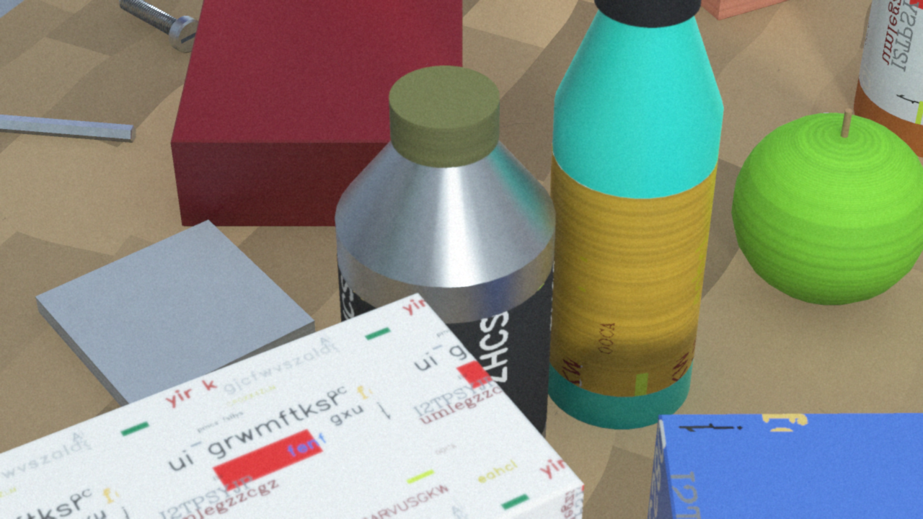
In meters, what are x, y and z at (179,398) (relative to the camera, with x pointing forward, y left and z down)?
(0.329, 0.056, 0.027)

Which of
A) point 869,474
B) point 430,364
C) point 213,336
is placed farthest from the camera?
point 213,336

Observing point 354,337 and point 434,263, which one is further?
point 434,263

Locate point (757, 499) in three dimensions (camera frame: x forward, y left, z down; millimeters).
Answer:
(435, -77, 63)

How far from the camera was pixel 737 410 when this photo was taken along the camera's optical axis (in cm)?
54.8

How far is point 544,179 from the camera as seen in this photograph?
0.644 metres

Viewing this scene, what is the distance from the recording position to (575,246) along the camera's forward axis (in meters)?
0.502

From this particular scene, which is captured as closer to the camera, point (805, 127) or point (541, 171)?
point (805, 127)

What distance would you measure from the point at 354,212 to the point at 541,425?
0.320 ft

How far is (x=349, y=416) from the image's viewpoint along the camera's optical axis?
0.325 meters

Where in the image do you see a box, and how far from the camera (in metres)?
(296,101), 0.614 metres

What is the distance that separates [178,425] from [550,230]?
0.172m

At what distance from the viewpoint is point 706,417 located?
458 millimetres

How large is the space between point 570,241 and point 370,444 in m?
0.194

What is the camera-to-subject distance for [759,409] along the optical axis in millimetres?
548

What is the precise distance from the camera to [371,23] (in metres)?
0.656

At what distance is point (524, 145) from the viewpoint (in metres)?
0.661

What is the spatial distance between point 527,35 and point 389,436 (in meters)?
0.424
